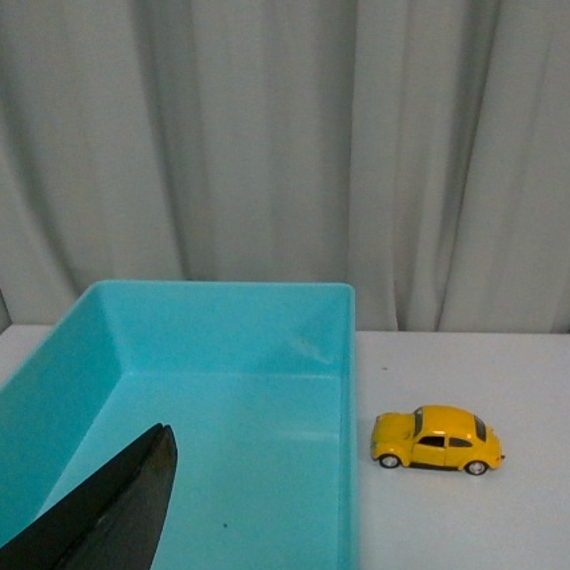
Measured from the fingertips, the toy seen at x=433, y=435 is 309 mm away.
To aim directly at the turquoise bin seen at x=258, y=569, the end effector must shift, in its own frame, down.
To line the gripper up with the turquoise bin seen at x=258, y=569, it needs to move 56 mm to the left.
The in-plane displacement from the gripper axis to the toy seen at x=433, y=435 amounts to 66 mm to the right and 206 mm down.
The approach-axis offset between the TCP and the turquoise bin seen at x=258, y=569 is 135 mm.
